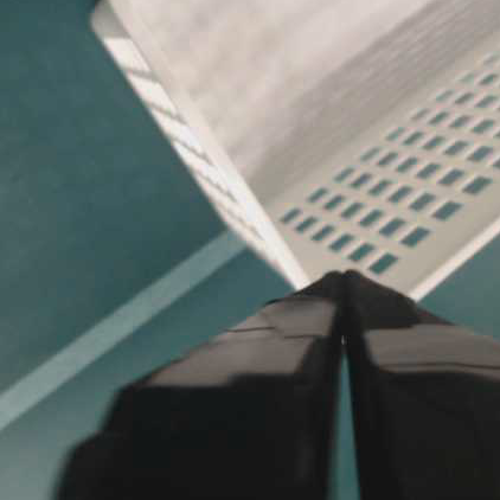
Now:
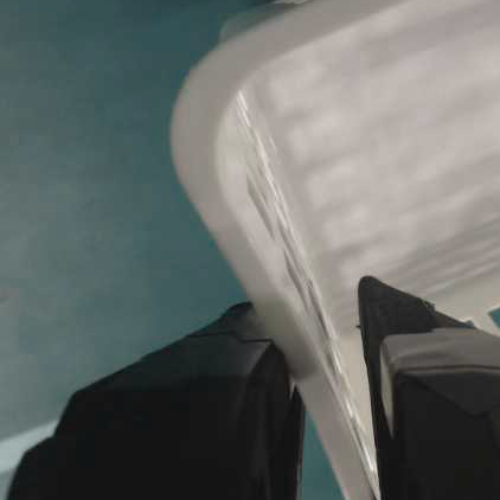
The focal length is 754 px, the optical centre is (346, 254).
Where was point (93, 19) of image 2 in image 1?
[0, 3]
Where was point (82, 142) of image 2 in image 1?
[12, 100]
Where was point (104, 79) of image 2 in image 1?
[18, 47]
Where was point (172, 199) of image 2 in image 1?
[90, 132]
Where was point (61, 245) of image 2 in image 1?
[13, 186]
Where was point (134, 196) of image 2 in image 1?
[61, 135]
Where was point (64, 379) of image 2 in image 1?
[39, 302]
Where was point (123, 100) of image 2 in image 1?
[36, 60]
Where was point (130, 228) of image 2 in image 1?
[64, 162]
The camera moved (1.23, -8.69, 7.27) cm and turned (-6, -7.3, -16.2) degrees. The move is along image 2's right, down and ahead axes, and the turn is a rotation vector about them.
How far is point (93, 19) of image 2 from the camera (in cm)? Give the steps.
Match in image 1: (0, 3)
Lens distortion: small
With the camera's turn undone = (0, 3) rotated by (6, 7.3, 16.2) degrees = (189, -149)
Disparity in y = -149 - 19 = -168 px
Pixels from centre = -149 - 254 = -403 px
Depth = (focal length * move down - pixels from centre * move ahead) / disparity = (754 * (-8.69) - (-403) * 7.27) / (-168) = (-6552.26 - (-2929.81)) / (-168) = -3622.45 / (-168) = 21.6 cm
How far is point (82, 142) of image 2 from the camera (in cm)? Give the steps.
Match in image 1: (12, 100)
Lens distortion: small
With the camera's turn undone = (12, 100) rotated by (6, 7.3, 16.2) degrees = (177, -49)
Disparity in y = -49 - 142 = -191 px
Pixels from centre = -49 - 254 = -303 px
Depth = (focal length * move down - pixels from centre * move ahead) / disparity = (754 * (-8.69) - (-303) * 7.27) / (-191) = (-6552.26 - (-2202.81)) / (-191) = -4349.45 / (-191) = 22.8 cm
